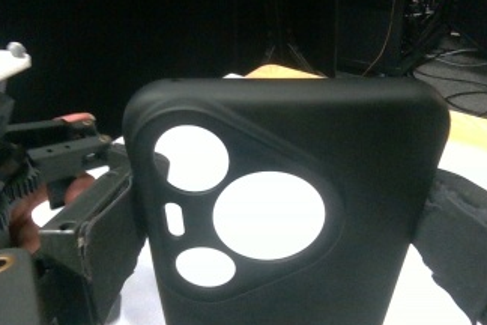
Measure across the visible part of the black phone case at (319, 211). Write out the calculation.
Real span ≈ 7.3 cm
Opposite edges: (138, 213), (420, 211)
Span in the image = √((420 − 138)² + (213 − 211)²) = 282 px
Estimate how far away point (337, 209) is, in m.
0.081
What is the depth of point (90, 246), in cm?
6.7
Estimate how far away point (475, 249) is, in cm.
6.9
